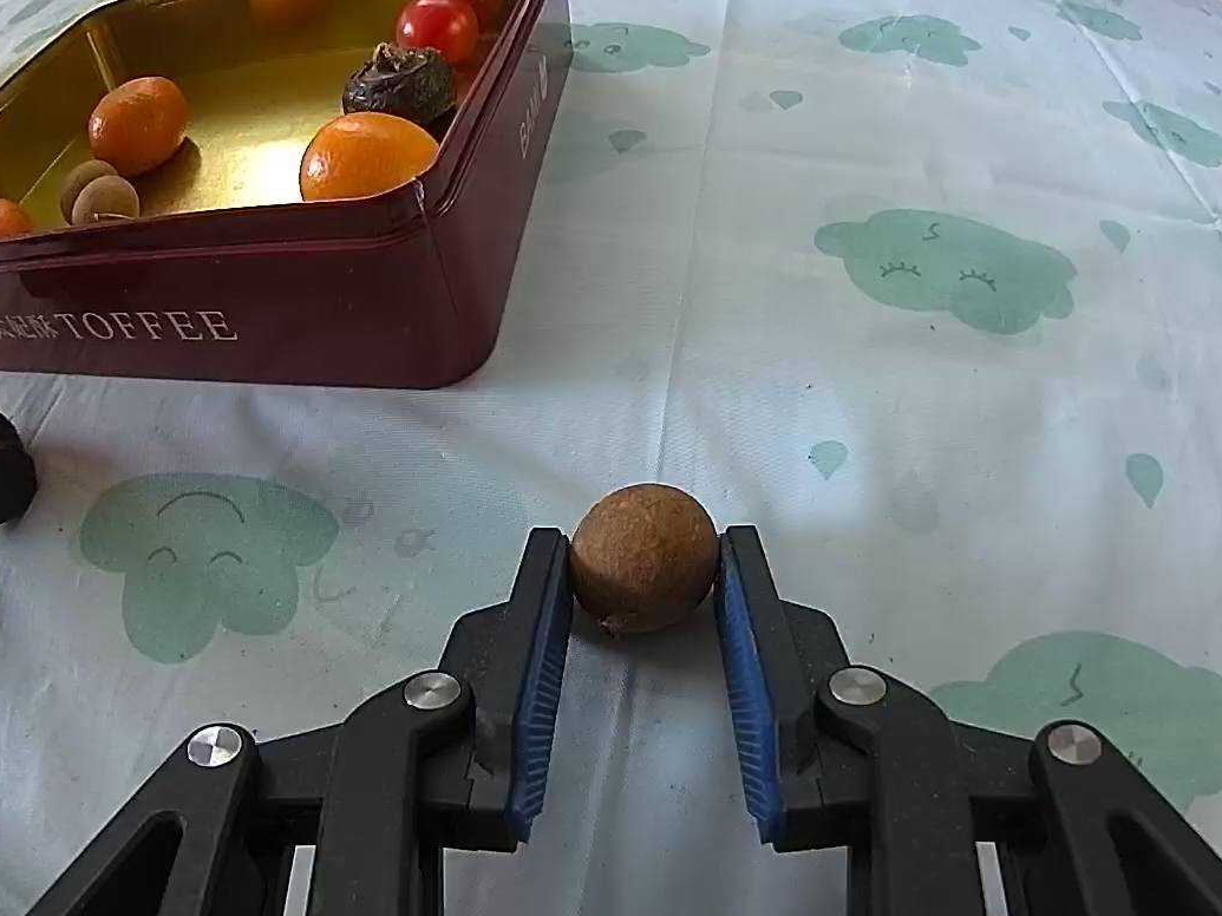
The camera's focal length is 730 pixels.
Q: What is the depth value of the brown longan?
A: 10.8 cm
Q: Edge to edge, how wide is the brown longan?
A: 2.4 cm
